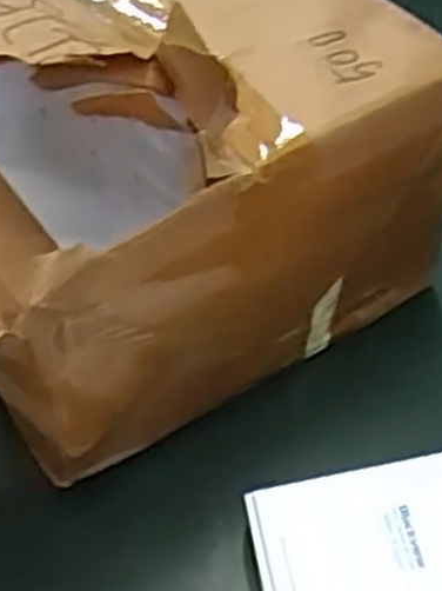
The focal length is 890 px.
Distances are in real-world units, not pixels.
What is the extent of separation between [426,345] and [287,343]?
10.8 centimetres

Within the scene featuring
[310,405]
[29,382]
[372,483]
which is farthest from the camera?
[310,405]

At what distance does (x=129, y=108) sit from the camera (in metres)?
0.366

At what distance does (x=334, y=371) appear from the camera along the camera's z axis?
49.8cm

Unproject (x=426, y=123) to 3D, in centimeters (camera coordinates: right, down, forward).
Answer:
(9.8, -8.2, 41.6)

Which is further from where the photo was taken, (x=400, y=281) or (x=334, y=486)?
(x=400, y=281)

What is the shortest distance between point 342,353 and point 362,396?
26 millimetres

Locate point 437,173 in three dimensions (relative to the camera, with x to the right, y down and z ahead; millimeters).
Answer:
(111, -62, 448)

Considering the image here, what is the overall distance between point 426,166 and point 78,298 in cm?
20.1

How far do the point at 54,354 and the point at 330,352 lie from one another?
199 millimetres

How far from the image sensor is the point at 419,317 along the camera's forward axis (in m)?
0.521

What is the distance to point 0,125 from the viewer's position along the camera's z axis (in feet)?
2.140

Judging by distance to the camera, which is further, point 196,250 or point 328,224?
point 328,224

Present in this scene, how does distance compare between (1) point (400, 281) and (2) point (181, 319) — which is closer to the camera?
(2) point (181, 319)

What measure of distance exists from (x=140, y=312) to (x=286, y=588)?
0.133 meters

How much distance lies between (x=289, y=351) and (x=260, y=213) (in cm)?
11.3

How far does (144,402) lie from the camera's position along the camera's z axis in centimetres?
41.1

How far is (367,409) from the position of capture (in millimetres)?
498

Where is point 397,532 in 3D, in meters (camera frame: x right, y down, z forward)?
(0.077, 0.102, 0.389)

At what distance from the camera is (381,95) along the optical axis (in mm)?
395

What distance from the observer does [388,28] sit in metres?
0.427

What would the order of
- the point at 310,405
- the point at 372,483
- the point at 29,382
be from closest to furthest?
the point at 29,382 < the point at 372,483 < the point at 310,405

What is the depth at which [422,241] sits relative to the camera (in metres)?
0.488
